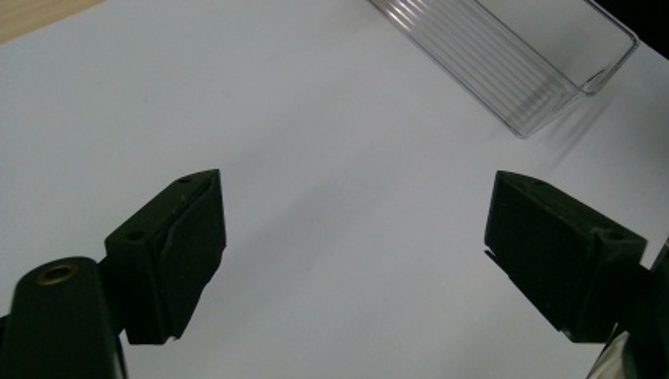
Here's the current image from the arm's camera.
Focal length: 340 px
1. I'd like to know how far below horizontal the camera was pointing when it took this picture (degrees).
68 degrees
